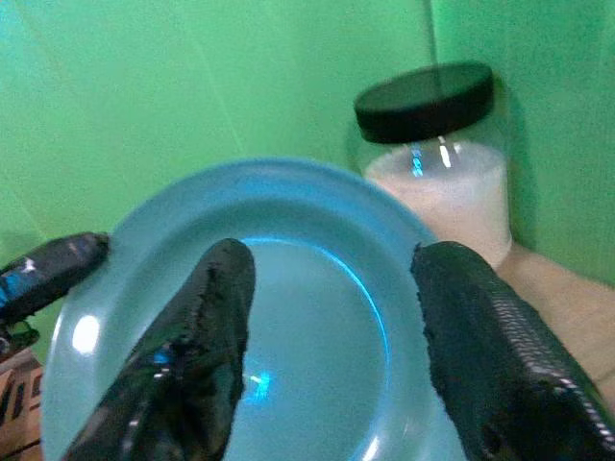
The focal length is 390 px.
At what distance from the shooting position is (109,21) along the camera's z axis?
0.298 metres

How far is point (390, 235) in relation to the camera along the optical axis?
0.195 meters

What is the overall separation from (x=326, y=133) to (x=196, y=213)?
0.181 meters

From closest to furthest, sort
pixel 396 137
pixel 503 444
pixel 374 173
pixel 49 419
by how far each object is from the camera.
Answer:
1. pixel 503 444
2. pixel 49 419
3. pixel 396 137
4. pixel 374 173

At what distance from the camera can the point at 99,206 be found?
34.5 centimetres

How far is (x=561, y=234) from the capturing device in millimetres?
309

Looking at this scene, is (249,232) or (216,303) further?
(249,232)

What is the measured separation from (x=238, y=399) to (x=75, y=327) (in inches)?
7.73

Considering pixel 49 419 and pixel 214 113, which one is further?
pixel 214 113

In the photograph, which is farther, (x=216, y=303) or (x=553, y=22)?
(x=553, y=22)

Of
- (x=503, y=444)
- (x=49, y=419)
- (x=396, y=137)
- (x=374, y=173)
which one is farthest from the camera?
(x=374, y=173)

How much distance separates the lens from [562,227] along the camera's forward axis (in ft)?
1.000

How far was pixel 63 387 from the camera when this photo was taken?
0.717 ft

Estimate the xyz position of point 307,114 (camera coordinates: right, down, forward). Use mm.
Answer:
(1, -103, 359)

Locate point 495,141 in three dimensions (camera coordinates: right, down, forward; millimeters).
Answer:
(145, -65, 298)

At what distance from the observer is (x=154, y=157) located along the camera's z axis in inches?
13.46

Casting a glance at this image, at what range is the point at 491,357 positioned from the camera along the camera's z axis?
6.3 cm

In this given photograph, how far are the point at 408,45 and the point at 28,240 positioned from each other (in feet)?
1.251

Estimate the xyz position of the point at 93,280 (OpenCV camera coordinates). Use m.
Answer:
(-0.127, 0.032, 0.232)

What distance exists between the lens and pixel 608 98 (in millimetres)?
229

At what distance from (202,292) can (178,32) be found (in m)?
0.305

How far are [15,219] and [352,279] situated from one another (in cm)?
30.3
